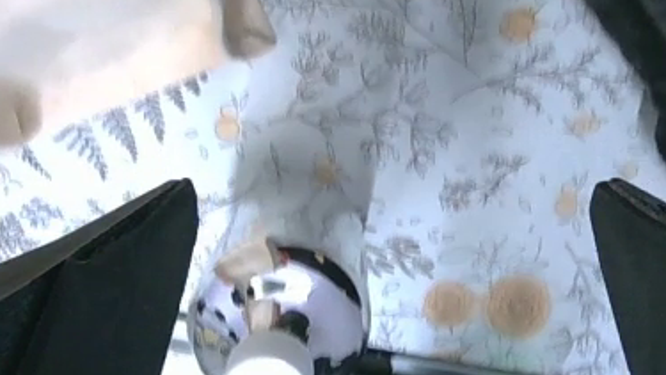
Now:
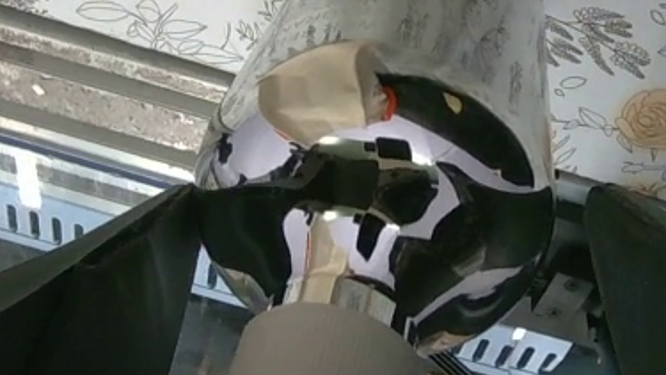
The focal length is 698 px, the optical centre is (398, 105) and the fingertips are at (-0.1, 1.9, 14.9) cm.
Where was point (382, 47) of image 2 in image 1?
[282, 238]
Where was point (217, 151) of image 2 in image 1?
[198, 311]
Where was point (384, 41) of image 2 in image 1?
[278, 235]
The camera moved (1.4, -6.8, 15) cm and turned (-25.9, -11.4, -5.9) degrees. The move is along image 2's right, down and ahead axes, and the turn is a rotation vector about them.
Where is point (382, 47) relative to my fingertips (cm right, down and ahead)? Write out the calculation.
Same point in image 1: (282, 238)
Lens distortion: small
Without the rotation = (282, 238) rotated by (25.9, 11.4, 5.9) degrees = (427, -89)
Parallax in y = -89 - 47 = -136 px
Pixels from centre = -89 - 105 = -194 px
Depth = (focal length * move down - pixels from centre * move ahead) / parallax = (698 * (-6.8) - (-194) * 15) / (-136) = (-4746.4 - (-2910)) / (-136) = -1836.4 / (-136) = 13.5 cm
Right of the camera = (x - centre x) * depth / focal length = (382 - 398) * 13.5 / 698 = -0.3 cm
Down from the camera = (y - centre y) * depth / focal length = (47 - 105) * 13.5 / 698 = -1.1 cm
From the fingertips = (right, down, depth) - fingertips = (-0.3, -1.1, 13.5) - (-0.1, 1.9, 14.9) = (-0.2, -3.0, -1.4) cm
Would closing now pinch that exact spot? no
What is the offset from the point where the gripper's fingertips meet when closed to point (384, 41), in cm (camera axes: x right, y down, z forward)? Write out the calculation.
Same point in image 1: (278, 235)
Lens distortion: small
Without the rotation = (278, 235) rotated by (25.9, 11.4, 5.9) degrees = (423, -93)
Parallax in y = -93 - 41 = -134 px
Pixels from centre = -93 - 105 = -198 px
Depth = (focal length * move down - pixels from centre * move ahead) / parallax = (698 * (-6.8) - (-198) * 15) / (-134) = (-4746.4 - (-2970)) / (-134) = -1776.4 / (-134) = 13.3 cm
Right of the camera = (x - centre x) * depth / focal length = (384 - 398) * 13.3 / 698 = -0.3 cm
Down from the camera = (y - centre y) * depth / focal length = (41 - 105) * 13.3 / 698 = -1.2 cm
From the fingertips = (right, down, depth) - fingertips = (-0.3, -1.2, 13.3) - (-0.1, 1.9, 14.9) = (-0.2, -3.1, -1.6) cm
Would closing now pinch that exact spot? no
